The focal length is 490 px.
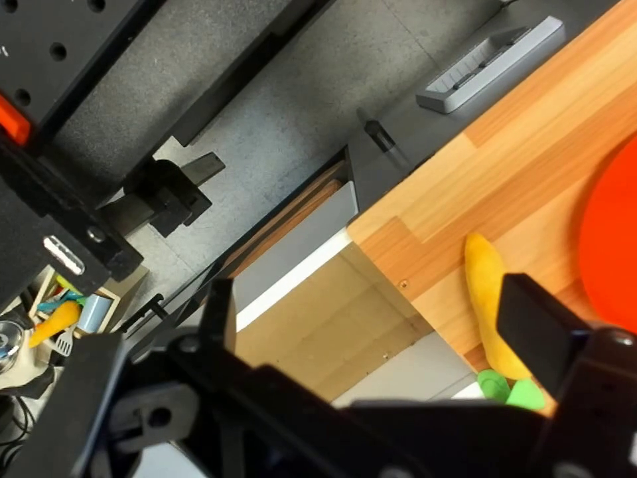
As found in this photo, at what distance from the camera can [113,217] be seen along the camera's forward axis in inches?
9.33

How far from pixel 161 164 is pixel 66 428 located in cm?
23.1

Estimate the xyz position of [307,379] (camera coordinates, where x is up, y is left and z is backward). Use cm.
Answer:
(-15.2, 1.2, -52.6)

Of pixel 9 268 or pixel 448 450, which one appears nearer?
pixel 448 450

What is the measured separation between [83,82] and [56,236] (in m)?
0.068

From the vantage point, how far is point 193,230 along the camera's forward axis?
1.007 metres

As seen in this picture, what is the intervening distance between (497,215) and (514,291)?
0.218 meters

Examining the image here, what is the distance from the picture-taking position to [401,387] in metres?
0.466

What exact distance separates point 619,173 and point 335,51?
614mm

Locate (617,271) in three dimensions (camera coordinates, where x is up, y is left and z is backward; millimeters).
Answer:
(-23, -208, -355)

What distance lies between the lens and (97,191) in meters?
0.230

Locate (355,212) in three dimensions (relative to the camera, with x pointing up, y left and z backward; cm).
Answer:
(2.1, -2.9, -39.5)

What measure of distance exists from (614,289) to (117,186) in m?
0.336

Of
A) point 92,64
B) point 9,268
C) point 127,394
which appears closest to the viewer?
point 127,394

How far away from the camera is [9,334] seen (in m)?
1.004

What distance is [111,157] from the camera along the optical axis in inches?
8.74

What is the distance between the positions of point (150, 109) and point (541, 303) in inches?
6.78

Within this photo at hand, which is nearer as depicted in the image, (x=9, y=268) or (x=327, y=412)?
(x=327, y=412)

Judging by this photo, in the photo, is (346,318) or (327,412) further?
(346,318)

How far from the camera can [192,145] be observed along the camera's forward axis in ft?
3.100

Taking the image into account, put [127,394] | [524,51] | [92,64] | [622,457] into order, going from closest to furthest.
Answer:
[622,457] < [127,394] < [92,64] < [524,51]

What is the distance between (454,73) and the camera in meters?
0.524

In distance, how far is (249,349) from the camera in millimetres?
503
